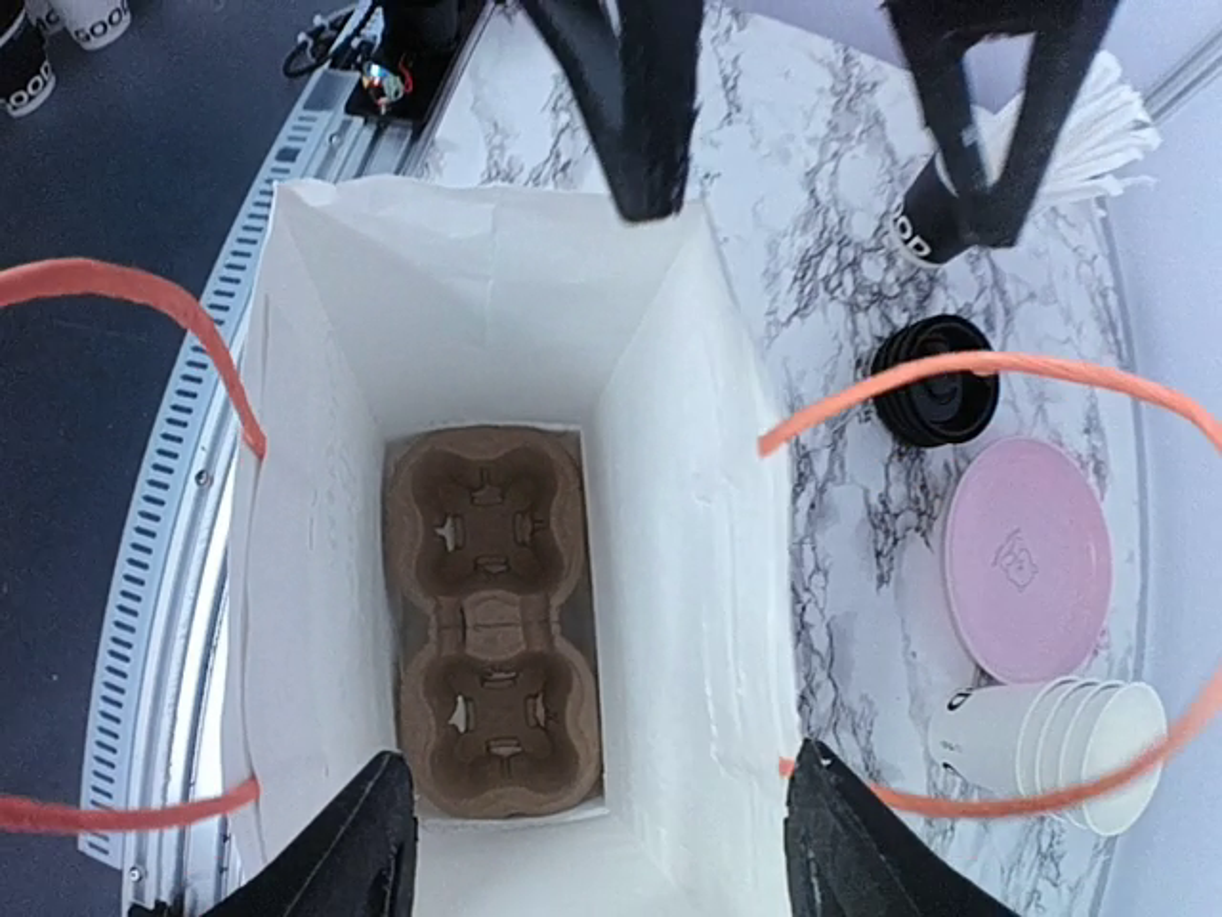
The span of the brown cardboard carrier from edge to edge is 105mm.
